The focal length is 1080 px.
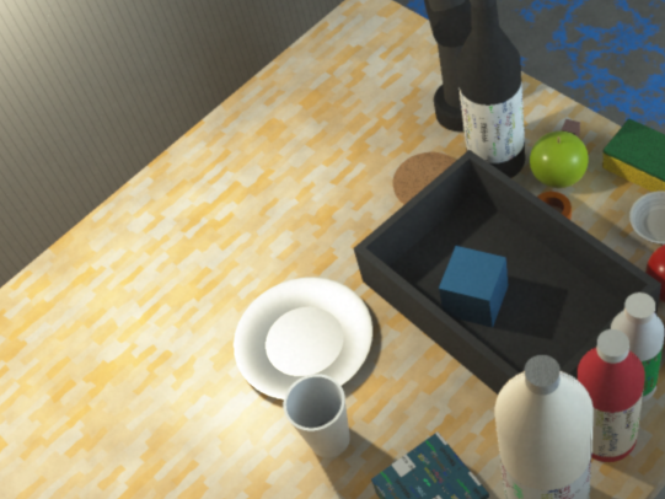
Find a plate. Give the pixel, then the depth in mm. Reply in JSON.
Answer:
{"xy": [302, 334], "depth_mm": 1329}

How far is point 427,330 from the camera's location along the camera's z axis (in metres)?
1.29

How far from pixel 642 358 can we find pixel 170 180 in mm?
709

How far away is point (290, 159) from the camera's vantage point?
1497 millimetres

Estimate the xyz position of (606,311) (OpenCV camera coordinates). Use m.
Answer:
(0.325, 0.074, 1.272)

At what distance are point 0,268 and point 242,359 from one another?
366 millimetres

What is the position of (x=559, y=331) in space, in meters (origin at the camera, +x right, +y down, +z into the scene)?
(0.269, 0.097, 1.269)

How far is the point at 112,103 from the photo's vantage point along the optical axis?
1428 mm

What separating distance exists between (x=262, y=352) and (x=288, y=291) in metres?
0.09

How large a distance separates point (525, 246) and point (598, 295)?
113 mm

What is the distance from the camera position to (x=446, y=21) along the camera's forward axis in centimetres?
130.8

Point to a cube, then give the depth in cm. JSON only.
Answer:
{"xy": [473, 286], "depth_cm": 125.2}

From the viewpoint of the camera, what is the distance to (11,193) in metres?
1.39

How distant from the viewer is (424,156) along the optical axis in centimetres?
145.3

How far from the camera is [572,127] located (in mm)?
1417

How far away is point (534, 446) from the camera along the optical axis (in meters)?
0.94

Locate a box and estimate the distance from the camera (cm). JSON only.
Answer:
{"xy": [432, 493], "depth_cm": 114.0}
